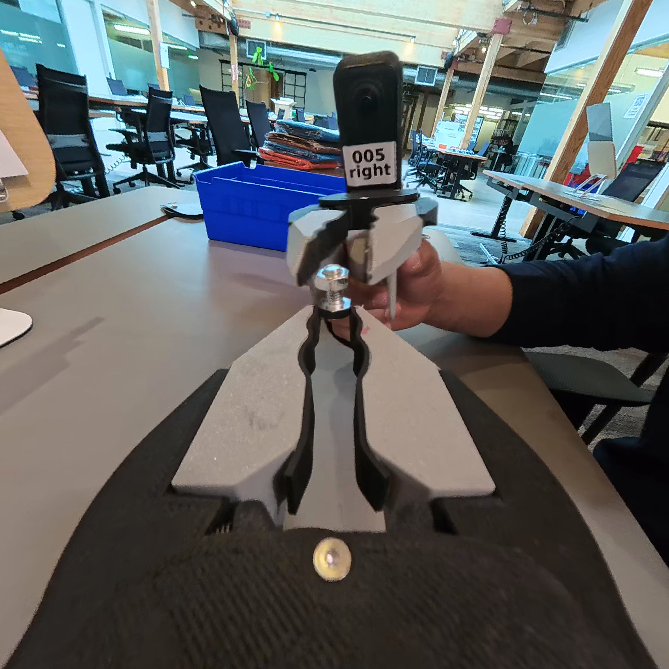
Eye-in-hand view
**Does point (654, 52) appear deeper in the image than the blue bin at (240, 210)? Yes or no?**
yes

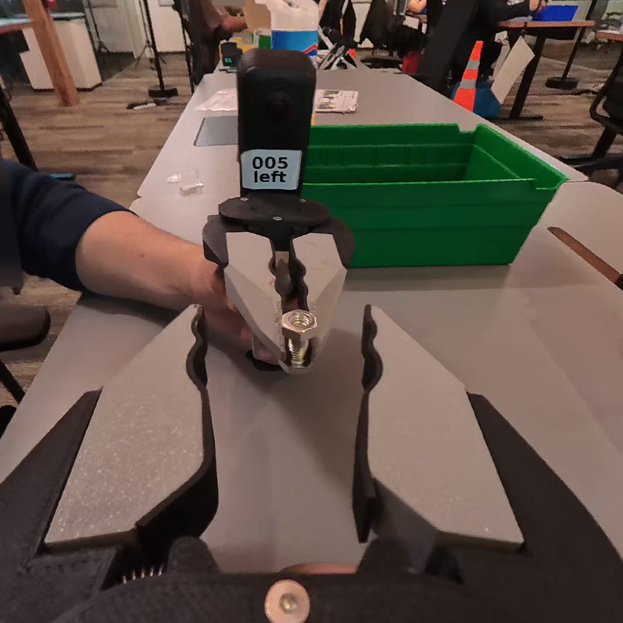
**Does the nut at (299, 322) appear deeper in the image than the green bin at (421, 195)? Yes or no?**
no

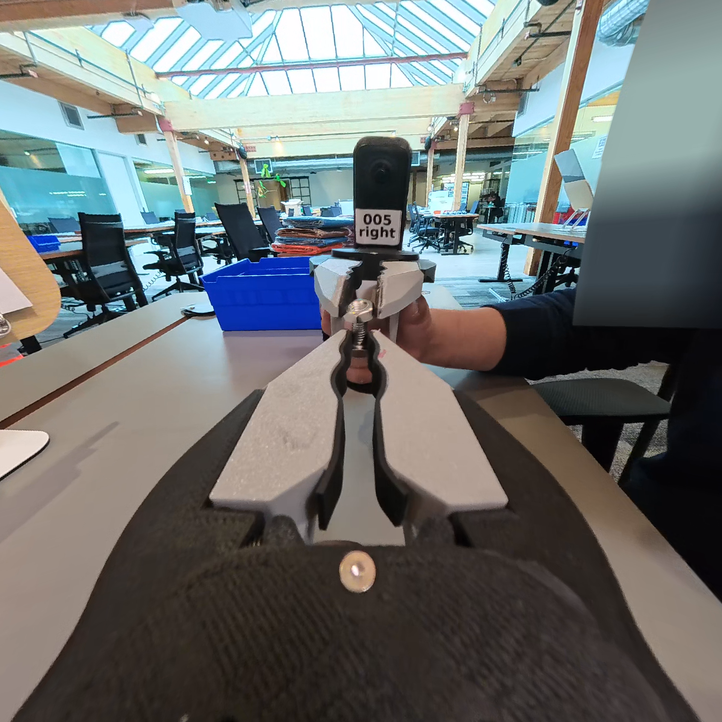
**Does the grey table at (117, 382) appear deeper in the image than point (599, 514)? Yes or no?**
yes

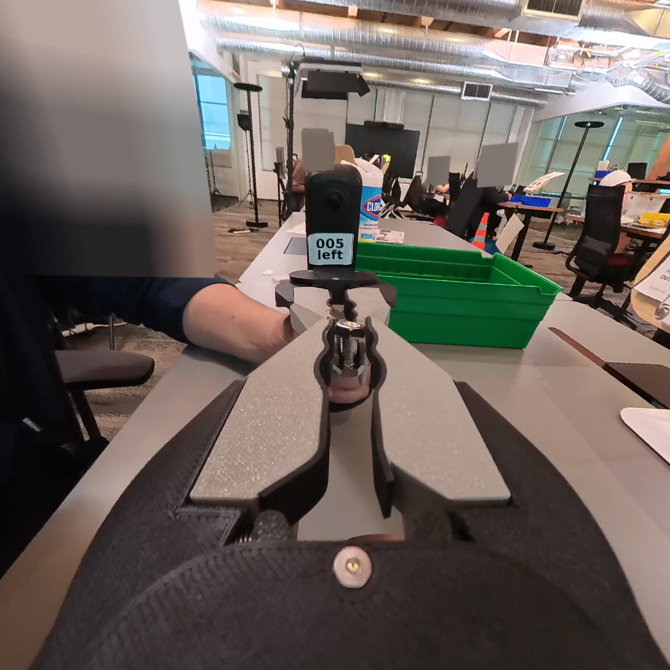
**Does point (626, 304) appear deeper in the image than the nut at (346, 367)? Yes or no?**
yes

